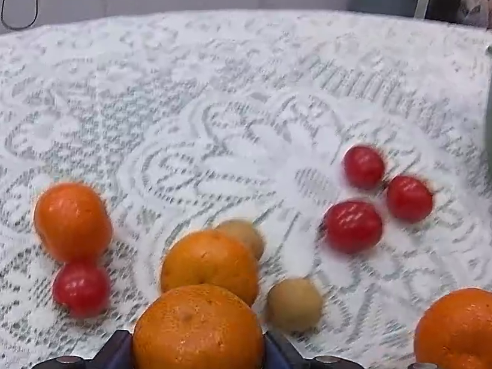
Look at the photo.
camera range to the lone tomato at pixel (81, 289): 0.205 metres
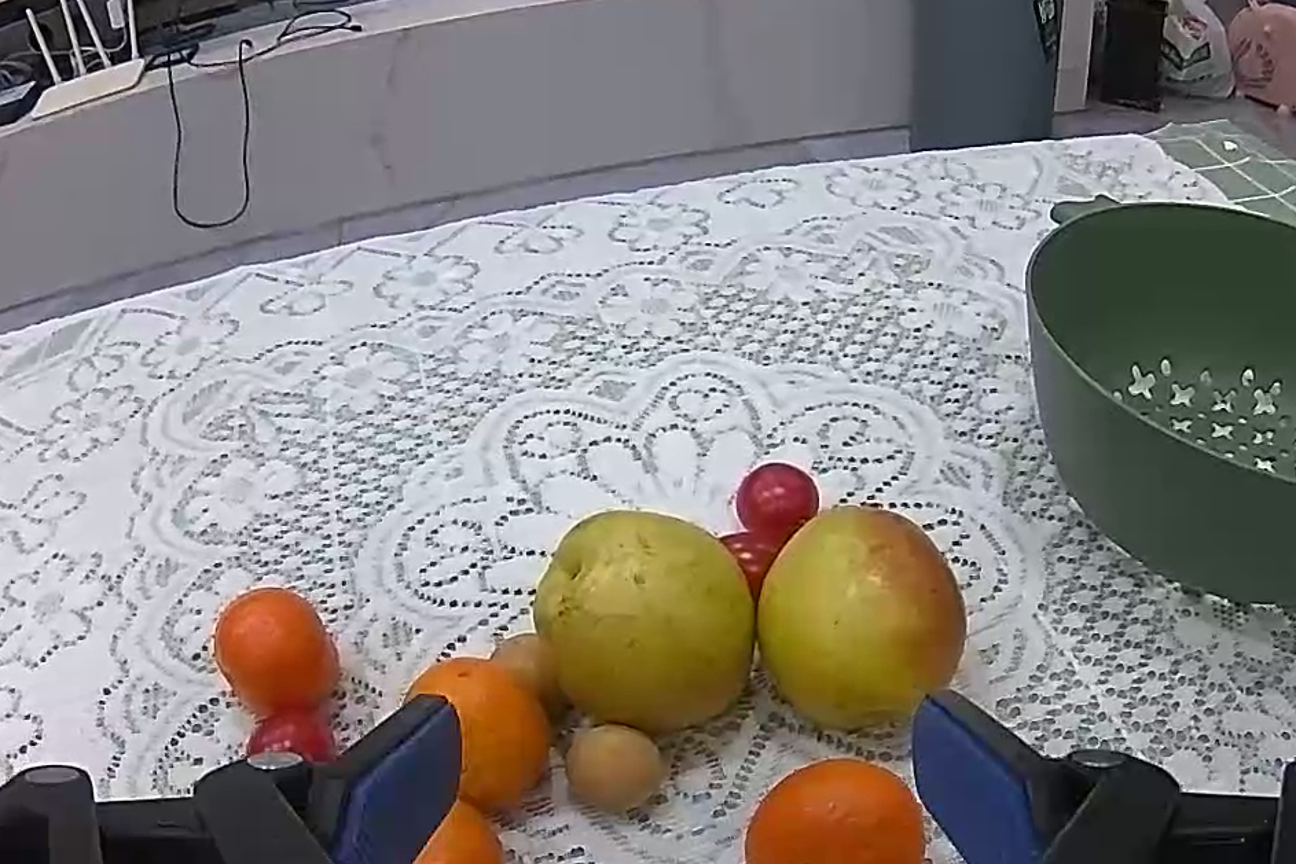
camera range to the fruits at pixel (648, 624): 0.281 metres
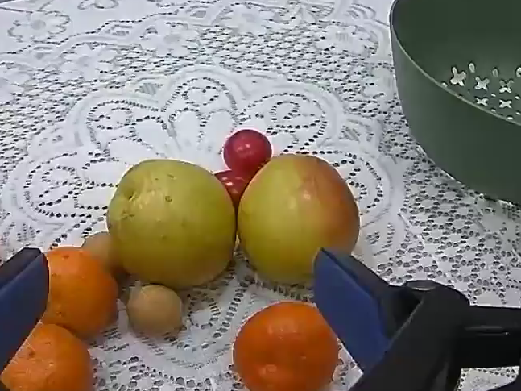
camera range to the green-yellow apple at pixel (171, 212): 0.281 metres
